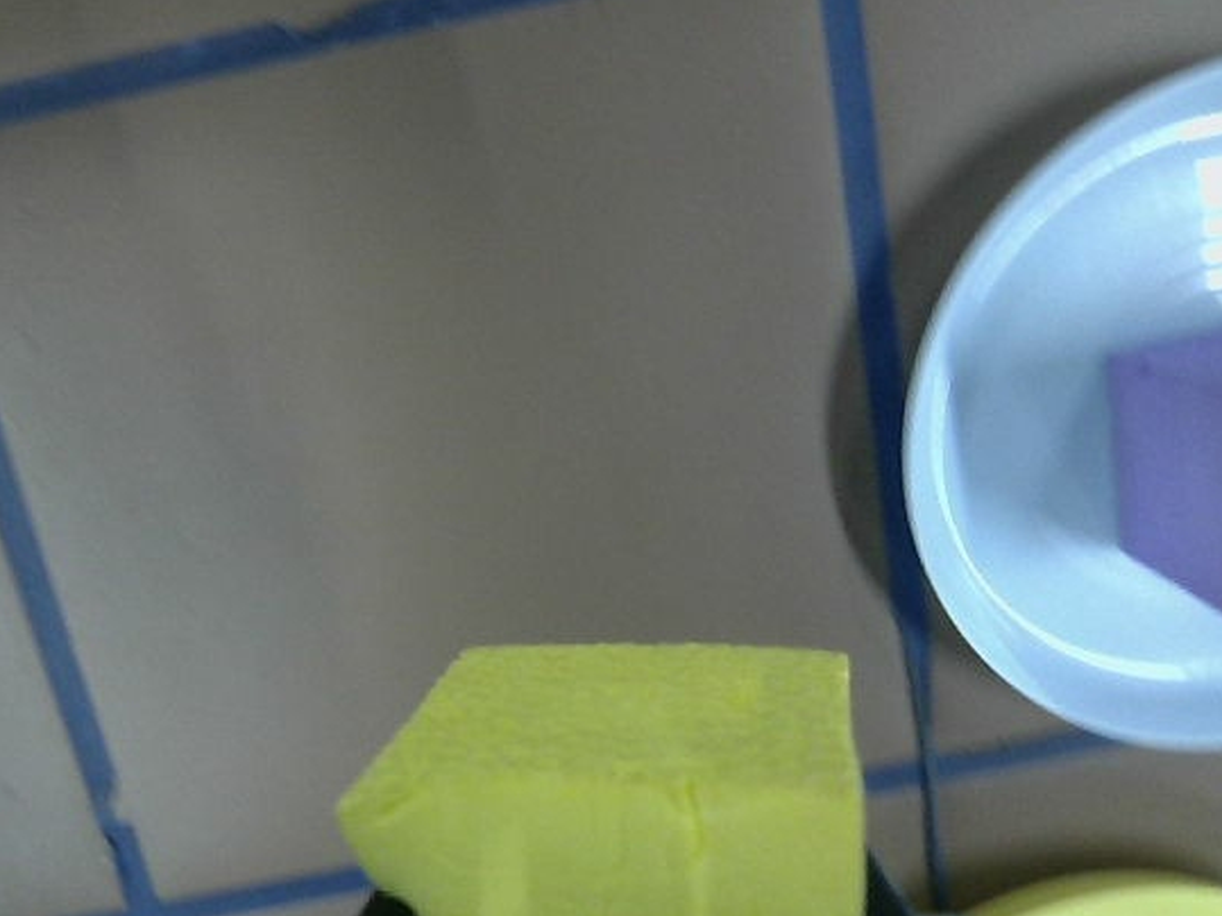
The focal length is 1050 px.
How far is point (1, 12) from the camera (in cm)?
26.0
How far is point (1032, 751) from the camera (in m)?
0.314
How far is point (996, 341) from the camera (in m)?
0.277
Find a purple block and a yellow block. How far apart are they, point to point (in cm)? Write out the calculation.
Purple block: pixel (1186, 395), depth ~ 25.1 cm
Yellow block: pixel (617, 826), depth ~ 11.8 cm
Difference in the image plane ~ 15.7 cm
Depth difference = 25.1 - 11.8 = 13.3 cm
Straight-line distance = sqrt(difference in the image plane**2 + depth difference**2) = sqrt(15.7**2 + 13.3**2) = 20.6 cm
